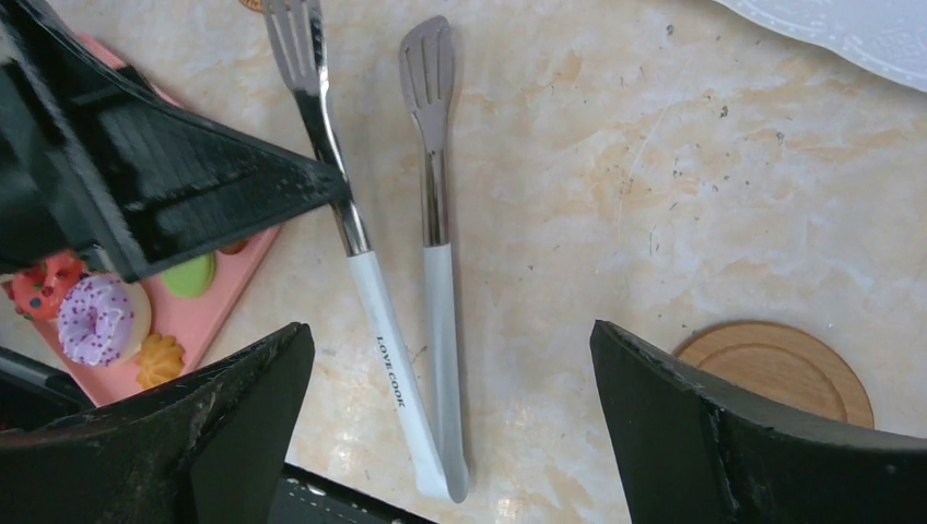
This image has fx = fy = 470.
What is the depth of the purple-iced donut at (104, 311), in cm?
33.4
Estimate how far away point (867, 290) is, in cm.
22.0
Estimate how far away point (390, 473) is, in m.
0.285
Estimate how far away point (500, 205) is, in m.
0.282
